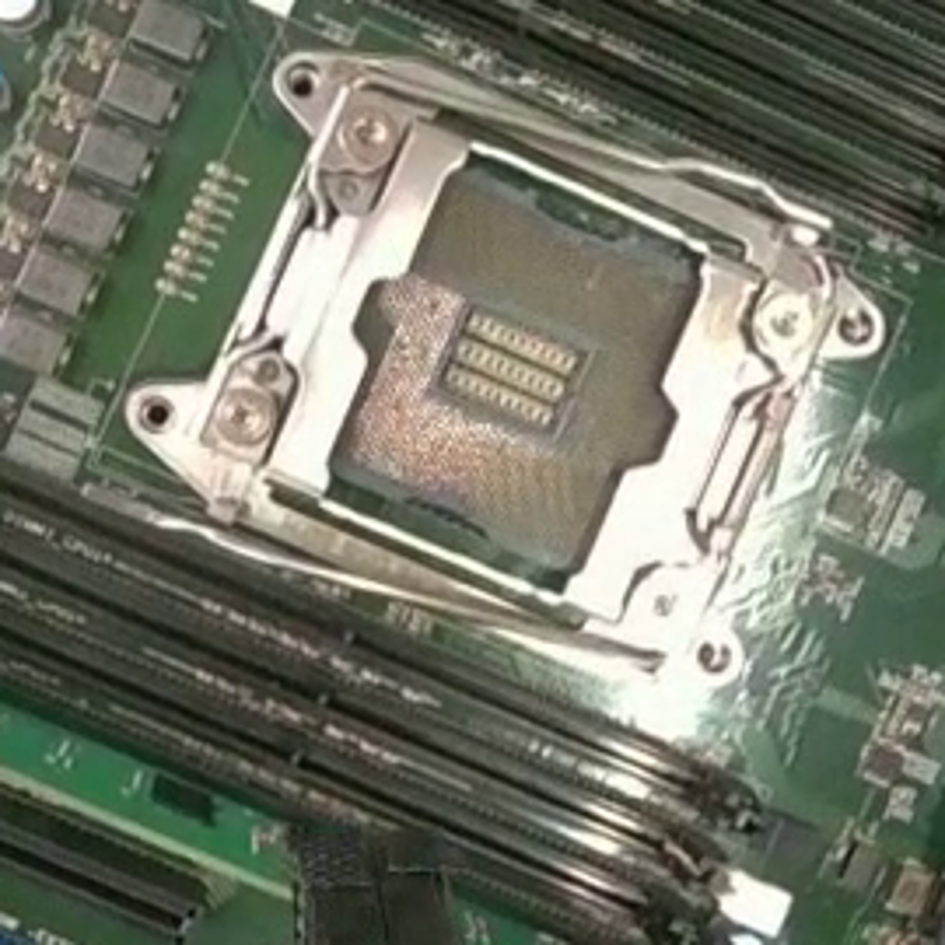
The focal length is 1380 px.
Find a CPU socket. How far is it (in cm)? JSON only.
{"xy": [509, 369], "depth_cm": 21.5}
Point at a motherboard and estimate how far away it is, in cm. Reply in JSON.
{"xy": [278, 271], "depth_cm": 21.1}
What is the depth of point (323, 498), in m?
0.210
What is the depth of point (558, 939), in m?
0.211
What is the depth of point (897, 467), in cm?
21.8
